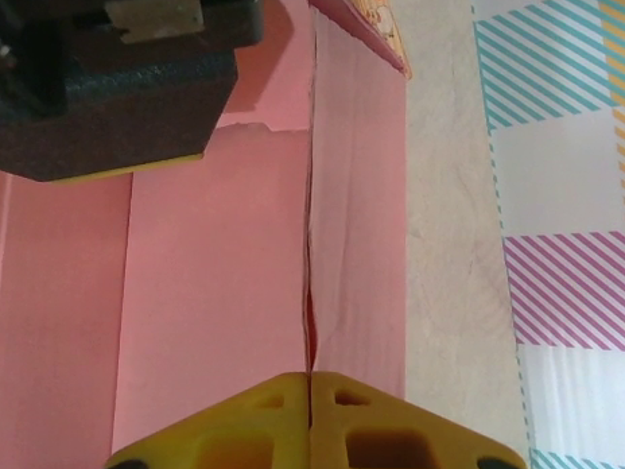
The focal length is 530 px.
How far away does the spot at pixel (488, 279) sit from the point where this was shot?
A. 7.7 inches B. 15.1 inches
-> B. 15.1 inches
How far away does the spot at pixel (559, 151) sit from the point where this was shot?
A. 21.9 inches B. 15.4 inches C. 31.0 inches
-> B. 15.4 inches
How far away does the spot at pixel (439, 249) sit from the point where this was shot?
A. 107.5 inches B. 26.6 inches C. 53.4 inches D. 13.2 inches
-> D. 13.2 inches
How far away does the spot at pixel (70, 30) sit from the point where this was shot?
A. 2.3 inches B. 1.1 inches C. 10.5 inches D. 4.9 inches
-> A. 2.3 inches
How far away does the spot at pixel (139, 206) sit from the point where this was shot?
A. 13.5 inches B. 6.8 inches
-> B. 6.8 inches
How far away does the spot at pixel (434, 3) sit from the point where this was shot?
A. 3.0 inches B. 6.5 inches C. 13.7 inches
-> C. 13.7 inches
